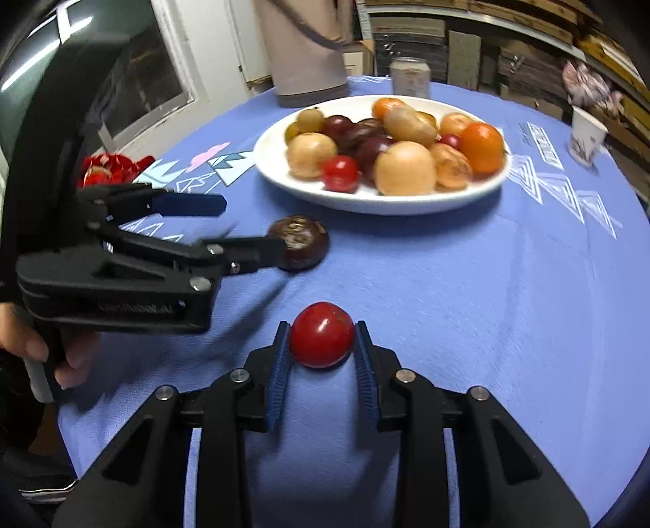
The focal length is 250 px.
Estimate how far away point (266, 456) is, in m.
0.10
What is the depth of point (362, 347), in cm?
9.9
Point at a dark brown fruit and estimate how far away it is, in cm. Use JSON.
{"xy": [305, 237], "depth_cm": 15.6}
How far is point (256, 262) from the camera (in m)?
0.12
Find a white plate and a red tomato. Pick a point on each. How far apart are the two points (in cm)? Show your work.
White plate: pixel (269, 149), depth ≈ 23.7 cm
Red tomato: pixel (321, 338), depth ≈ 10.7 cm
Difference across the image ≈ 16.4 cm
Depth difference = 23.7 − 10.7 = 13.0 cm
Distance = √(difference across the image² + depth difference²) = √(16.4² + 13.0²) = 20.9 cm
